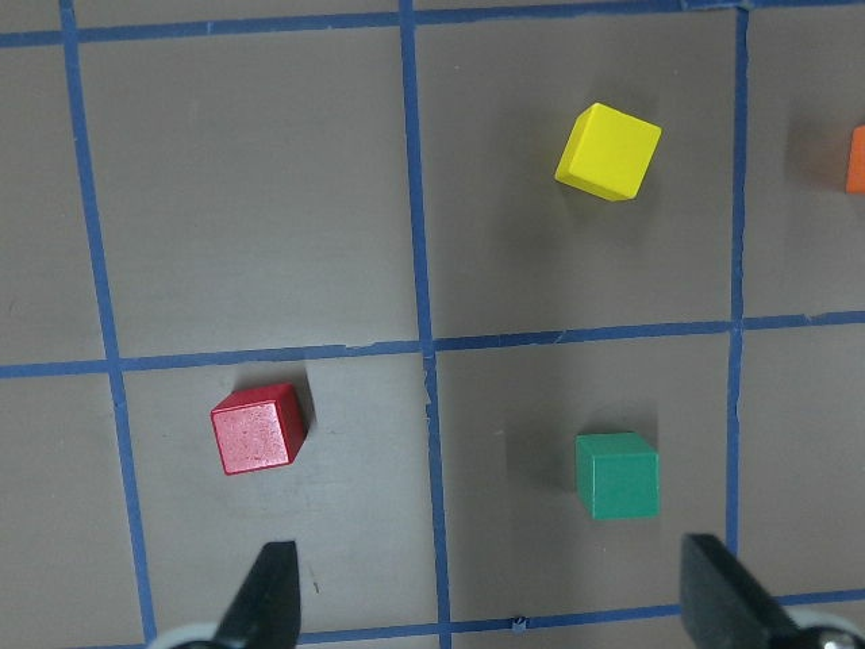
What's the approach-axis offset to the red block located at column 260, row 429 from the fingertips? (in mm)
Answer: 275 millimeters.
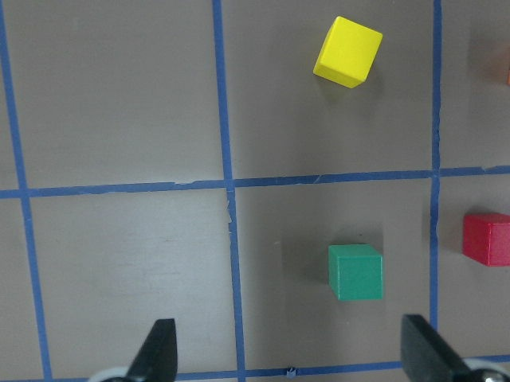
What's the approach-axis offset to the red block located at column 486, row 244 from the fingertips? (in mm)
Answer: 242 millimeters.
